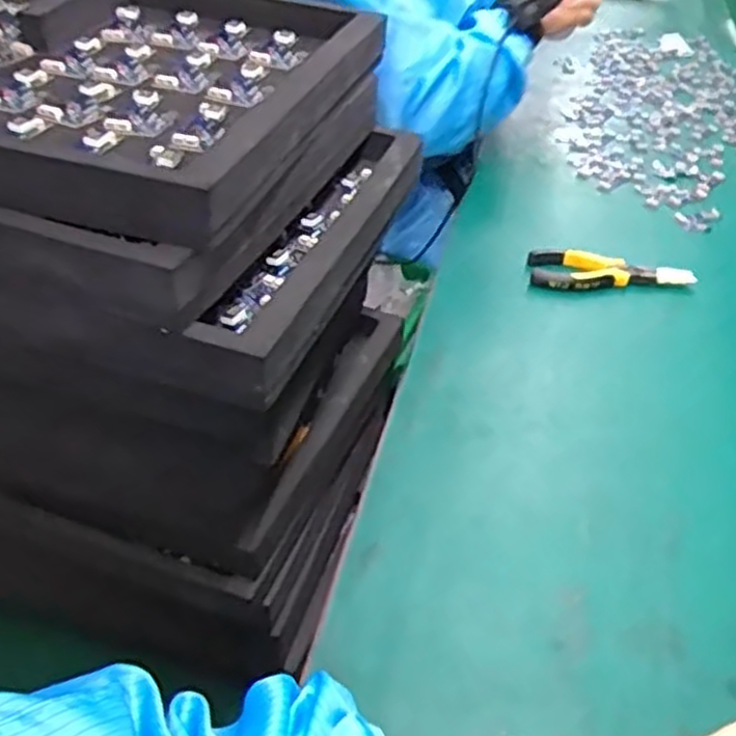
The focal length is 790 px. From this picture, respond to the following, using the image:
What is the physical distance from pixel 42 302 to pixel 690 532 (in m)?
0.432

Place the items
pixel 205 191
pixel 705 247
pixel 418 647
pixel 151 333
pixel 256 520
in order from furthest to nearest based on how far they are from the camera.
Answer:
pixel 705 247 → pixel 256 520 → pixel 418 647 → pixel 151 333 → pixel 205 191

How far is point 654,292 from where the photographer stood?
73.7 cm

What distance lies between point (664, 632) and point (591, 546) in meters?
0.070

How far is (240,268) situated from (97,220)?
8.3cm

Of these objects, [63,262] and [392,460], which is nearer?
[63,262]

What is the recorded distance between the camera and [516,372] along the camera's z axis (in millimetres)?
646

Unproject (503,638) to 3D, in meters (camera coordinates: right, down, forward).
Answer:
(0.081, 0.162, 0.466)

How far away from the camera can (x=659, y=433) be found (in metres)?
0.606

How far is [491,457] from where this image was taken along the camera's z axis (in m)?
0.572

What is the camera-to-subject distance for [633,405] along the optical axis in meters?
0.628

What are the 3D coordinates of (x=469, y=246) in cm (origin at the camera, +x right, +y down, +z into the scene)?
(10.2, -12.2, 78.5)

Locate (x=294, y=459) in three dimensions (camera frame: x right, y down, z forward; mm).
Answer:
(-54, 68, 586)

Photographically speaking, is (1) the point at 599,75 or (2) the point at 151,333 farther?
(1) the point at 599,75

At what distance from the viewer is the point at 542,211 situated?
847mm

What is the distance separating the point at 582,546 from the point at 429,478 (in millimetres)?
114

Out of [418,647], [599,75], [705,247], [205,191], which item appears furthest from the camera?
[599,75]

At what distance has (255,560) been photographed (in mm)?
544

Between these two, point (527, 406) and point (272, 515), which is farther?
point (527, 406)

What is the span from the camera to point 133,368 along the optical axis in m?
0.434

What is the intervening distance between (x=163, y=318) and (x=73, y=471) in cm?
20.2

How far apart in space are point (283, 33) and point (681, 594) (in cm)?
47.0

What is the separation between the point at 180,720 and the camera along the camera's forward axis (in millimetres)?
368
